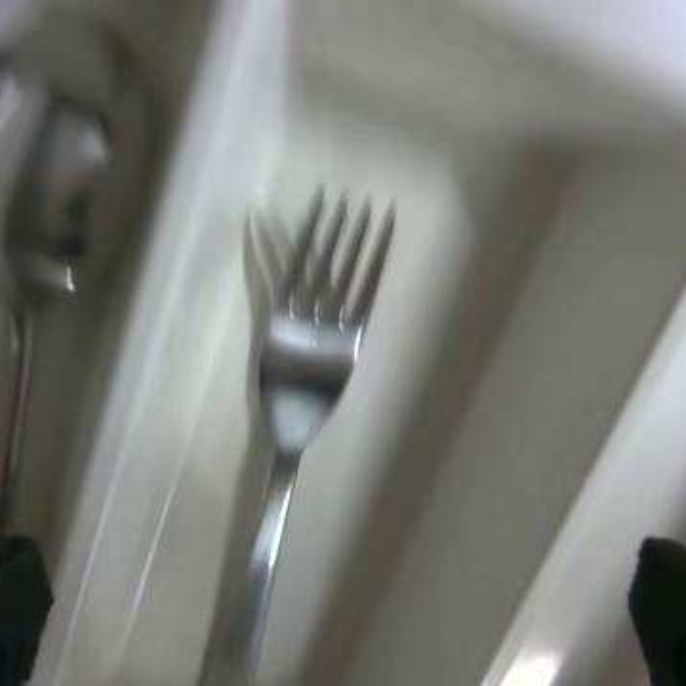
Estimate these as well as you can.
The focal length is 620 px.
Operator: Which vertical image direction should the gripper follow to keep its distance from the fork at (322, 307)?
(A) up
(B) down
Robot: B
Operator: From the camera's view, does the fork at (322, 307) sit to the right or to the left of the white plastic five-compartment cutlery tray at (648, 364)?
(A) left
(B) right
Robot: A
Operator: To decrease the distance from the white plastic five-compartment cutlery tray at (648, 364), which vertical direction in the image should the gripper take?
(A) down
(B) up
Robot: B
